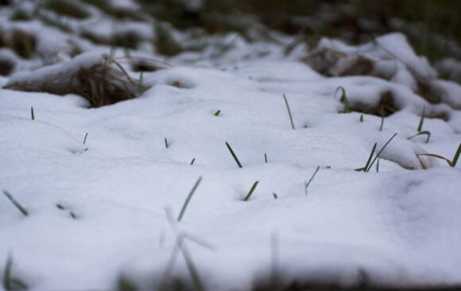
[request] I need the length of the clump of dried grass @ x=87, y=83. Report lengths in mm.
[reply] 176 mm
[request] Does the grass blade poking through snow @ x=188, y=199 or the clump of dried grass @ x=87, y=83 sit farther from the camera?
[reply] The clump of dried grass
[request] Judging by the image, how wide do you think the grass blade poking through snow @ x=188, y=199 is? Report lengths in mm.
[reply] 3 mm
